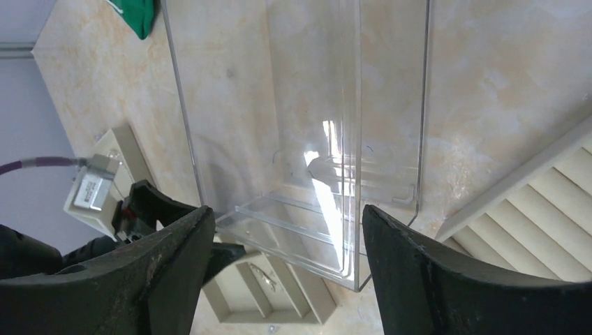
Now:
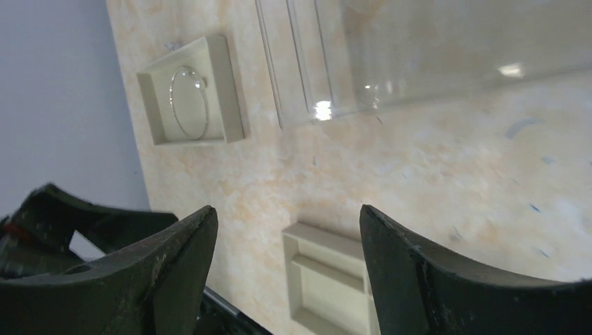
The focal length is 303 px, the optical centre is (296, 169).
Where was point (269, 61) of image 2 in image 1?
[155, 138]
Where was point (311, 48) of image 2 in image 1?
[172, 125]
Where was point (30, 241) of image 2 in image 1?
moved
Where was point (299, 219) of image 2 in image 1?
hidden
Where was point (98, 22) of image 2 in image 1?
[52, 126]
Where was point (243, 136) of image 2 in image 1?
hidden
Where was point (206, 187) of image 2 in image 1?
hidden
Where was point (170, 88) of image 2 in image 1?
hidden
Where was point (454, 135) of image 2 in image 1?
[252, 168]
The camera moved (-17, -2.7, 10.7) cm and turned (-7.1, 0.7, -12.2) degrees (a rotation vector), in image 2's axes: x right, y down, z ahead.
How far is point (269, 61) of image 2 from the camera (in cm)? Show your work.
In image 1: (155, 138)
Lens distortion: small
Corrected for the turn = (155, 138) rotated by (7.1, -0.7, 12.2) degrees = (161, 69)
Parallax in x = 161 - 269 = -108 px
Pixels from centre = 161 - 296 = -135 px
Depth = (focal length * move right - pixels from centre * move ahead) / parallax = (303 * (-17) - (-135) * 10.7) / (-108) = (-5151 - (-1444.5)) / (-108) = -3706.5 / (-108) = 34.3 cm
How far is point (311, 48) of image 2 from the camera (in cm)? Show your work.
In image 1: (172, 125)
Lens distortion: small
Corrected for the turn = (172, 125) rotated by (7.1, -0.7, 12.2) degrees = (180, 59)
Parallax in x = 180 - 311 = -131 px
Pixels from centre = 180 - 296 = -116 px
Depth = (focal length * move right - pixels from centre * move ahead) / parallax = (303 * (-17) - (-116) * 10.7) / (-131) = (-5151 - (-1241.2)) / (-131) = -3909.8 / (-131) = 29.8 cm
